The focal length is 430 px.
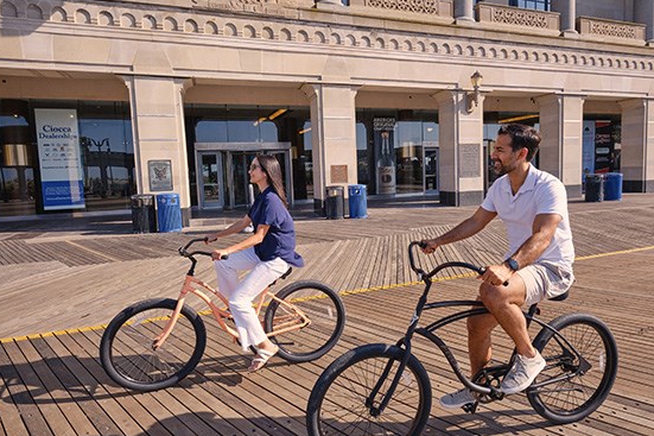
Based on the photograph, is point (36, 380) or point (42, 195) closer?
point (36, 380)

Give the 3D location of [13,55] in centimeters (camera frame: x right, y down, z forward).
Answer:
(-805, -422, 1154)

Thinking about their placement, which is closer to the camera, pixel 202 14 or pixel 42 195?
pixel 202 14

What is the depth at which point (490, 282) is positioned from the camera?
90.1 inches

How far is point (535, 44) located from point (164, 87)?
1449cm

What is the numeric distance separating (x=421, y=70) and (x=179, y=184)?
945 cm

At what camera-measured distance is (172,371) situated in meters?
3.90

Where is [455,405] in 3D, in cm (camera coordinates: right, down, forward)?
(85, 123, 279)

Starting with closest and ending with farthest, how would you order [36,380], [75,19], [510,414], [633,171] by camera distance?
[510,414], [36,380], [75,19], [633,171]

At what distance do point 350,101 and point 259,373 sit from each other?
12315 millimetres

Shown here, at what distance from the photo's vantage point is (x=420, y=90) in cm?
1666

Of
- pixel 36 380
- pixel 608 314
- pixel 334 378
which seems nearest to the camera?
pixel 334 378

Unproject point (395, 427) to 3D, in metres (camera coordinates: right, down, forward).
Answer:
(0.48, 1.42, 2.92)

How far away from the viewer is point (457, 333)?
4462mm

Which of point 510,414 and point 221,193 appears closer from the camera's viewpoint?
point 510,414

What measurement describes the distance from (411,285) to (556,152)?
15143mm

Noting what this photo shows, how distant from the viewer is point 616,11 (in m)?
22.5

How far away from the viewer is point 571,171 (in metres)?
18.1

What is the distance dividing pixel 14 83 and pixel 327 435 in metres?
16.9

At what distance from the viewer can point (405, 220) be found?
43.5 feet

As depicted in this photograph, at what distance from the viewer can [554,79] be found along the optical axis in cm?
1741

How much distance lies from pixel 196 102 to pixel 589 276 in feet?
49.5

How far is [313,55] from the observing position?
14.2m
